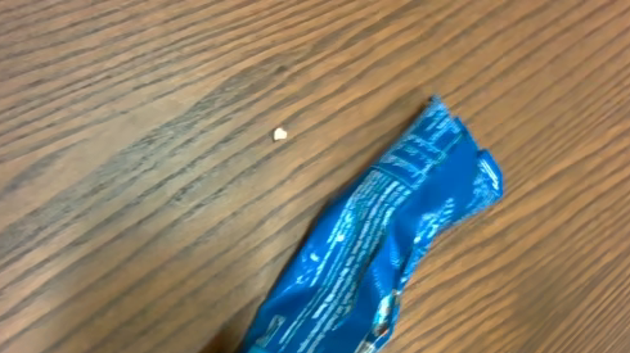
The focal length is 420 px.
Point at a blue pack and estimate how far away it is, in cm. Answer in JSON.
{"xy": [319, 333], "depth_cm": 16.8}
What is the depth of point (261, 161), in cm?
18.4
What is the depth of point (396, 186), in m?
0.182
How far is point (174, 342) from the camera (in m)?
0.169
